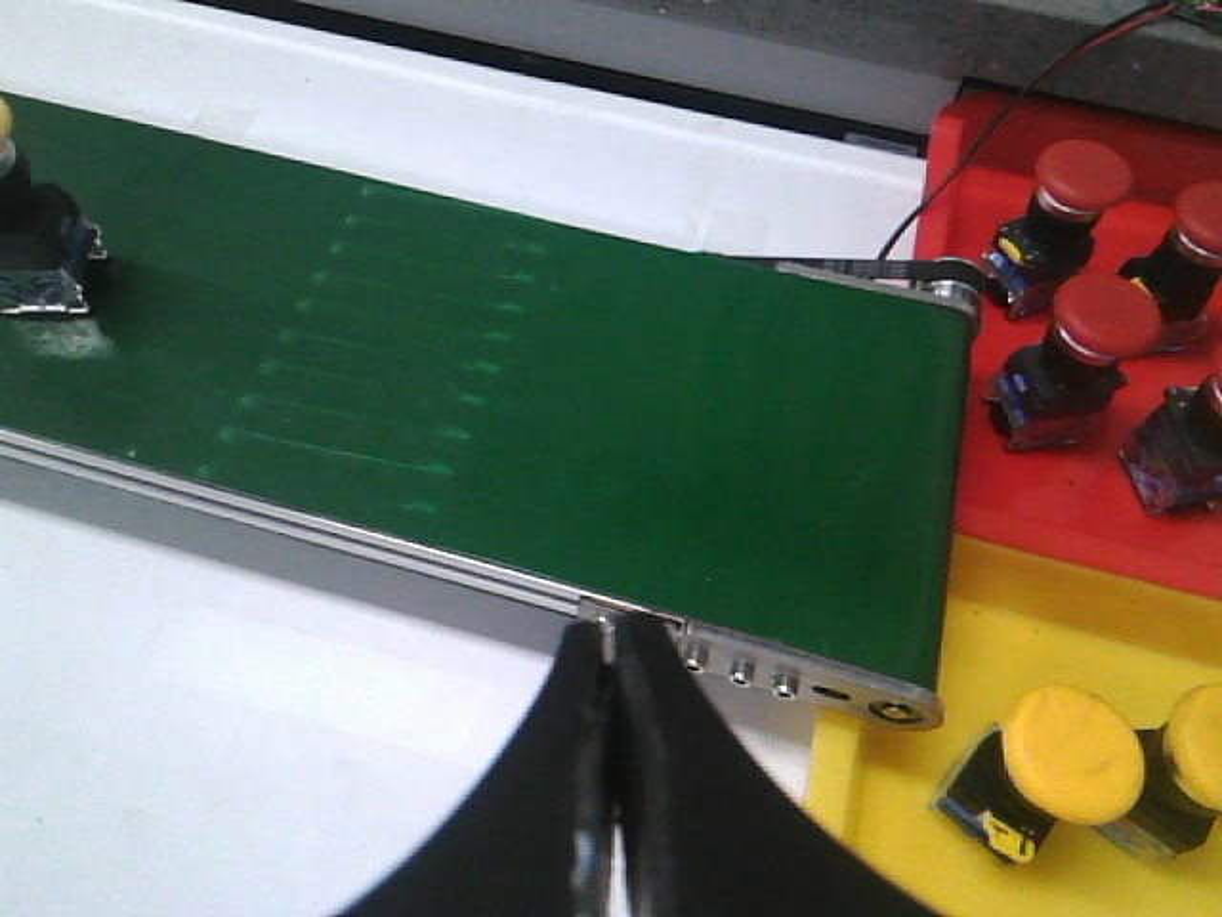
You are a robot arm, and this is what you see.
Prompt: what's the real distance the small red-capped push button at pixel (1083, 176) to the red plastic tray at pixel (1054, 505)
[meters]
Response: Around 0.135 meters, point to point.

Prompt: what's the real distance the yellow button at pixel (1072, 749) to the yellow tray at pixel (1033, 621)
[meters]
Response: Around 0.108 meters, point to point.

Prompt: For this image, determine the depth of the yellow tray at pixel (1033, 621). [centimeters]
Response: Maybe 36.3 centimeters.

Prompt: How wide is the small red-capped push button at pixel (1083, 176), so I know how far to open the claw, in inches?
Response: Just about 1.4 inches.

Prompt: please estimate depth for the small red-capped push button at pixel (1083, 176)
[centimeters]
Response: The small red-capped push button at pixel (1083, 176) sits about 38.7 centimeters away.

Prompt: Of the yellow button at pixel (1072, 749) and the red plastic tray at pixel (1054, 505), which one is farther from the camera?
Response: The red plastic tray is further.

